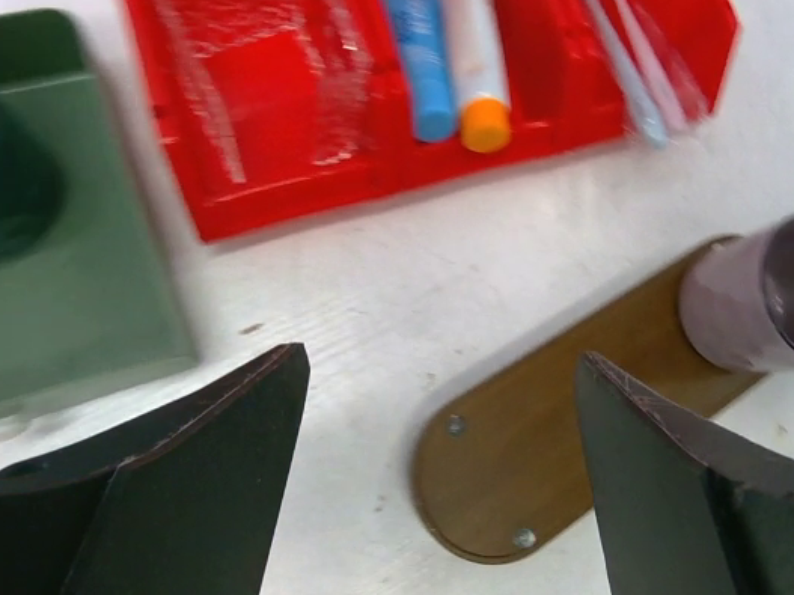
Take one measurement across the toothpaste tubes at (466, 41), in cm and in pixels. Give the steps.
Physical size: about 3.1 cm
Edges: (448, 44), (499, 37)
Size in the image = sqrt((499 - 448)^2 + (44 - 37)^2) = 51 px
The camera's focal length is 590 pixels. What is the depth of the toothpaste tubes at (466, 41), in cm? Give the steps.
Distance = focal length * physical size / size in the image = 590 * 3.1 / 51 = 35.9 cm
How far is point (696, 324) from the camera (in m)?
0.379
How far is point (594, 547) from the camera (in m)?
0.379
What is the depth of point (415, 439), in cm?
36.5
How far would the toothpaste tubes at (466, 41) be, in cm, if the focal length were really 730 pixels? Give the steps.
Distance = focal length * physical size / size in the image = 730 * 3.1 / 51 = 44.4 cm
